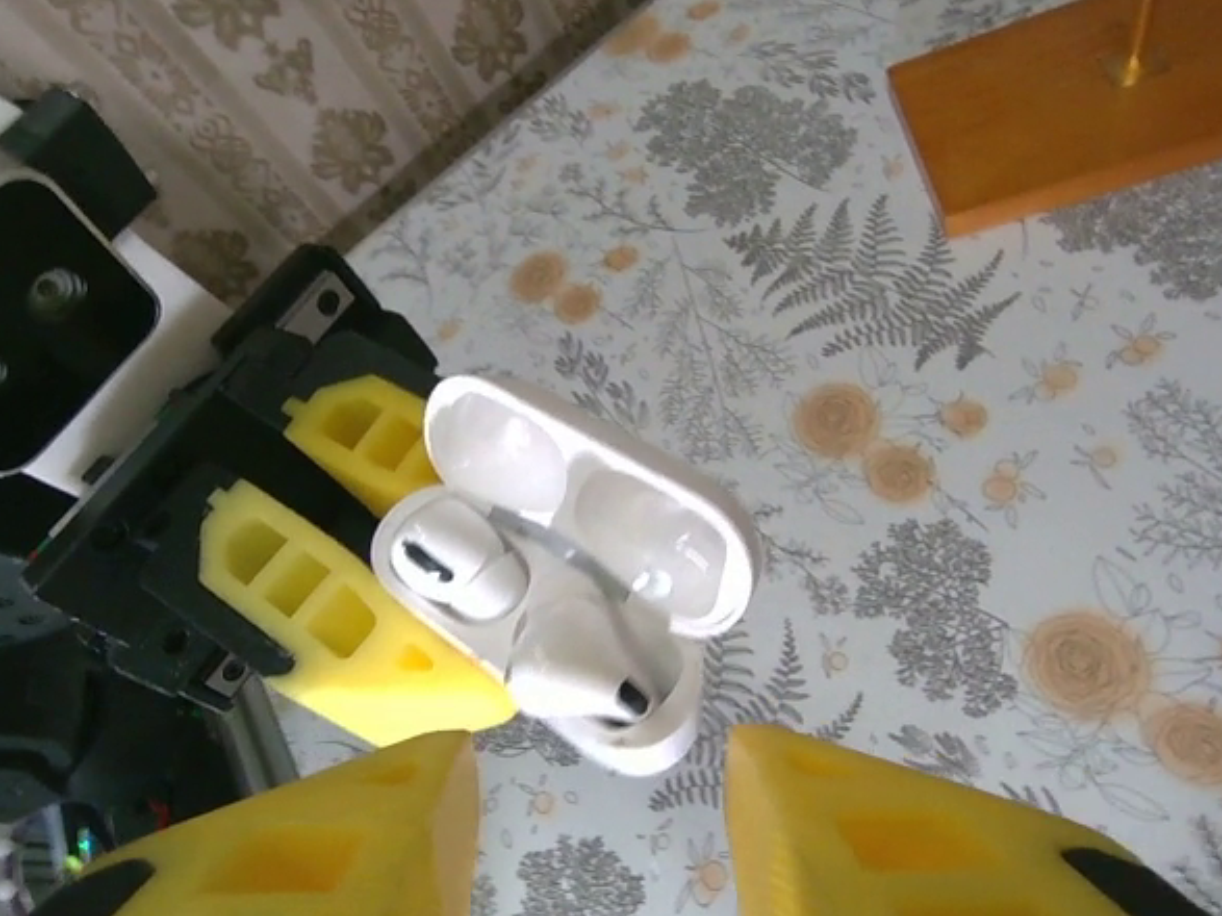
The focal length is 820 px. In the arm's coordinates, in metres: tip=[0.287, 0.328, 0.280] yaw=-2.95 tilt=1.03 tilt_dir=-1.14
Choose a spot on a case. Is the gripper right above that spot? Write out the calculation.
Case: pixel (654, 567)
Going straight down, the gripper lands at: (850, 889)
Offset right in the picture ≈ 0.005 m, ignoring height (the point only appears left of the landing spot because of the viewpoint)
Offset up in the picture ≈ 0.029 m
Picture right, in the arm's axes = (cos(yaw), sin(yaw)) = (cos(-2.95), sin(-2.95)) = (-0.982, -0.190)
Picture up, in the arm's axes = (-sin(yaw), cos(yaw)) = (0.190, -0.982)
Move = offset right * picture right + offset up * picture up = 0.005 * (-0.982, -0.190) + 0.029 * (0.190, -0.982) = (0.001, -0.029) m
Goal = tip + move = (0.287, 0.328) + (0.001, -0.029) = (0.288, 0.299) m
Length of the move = sqrt(0.001^2 + (-0.029)^2) = 0.029 m
Lined up (within 0.02 m)? 0.029 >= 0.02, so no
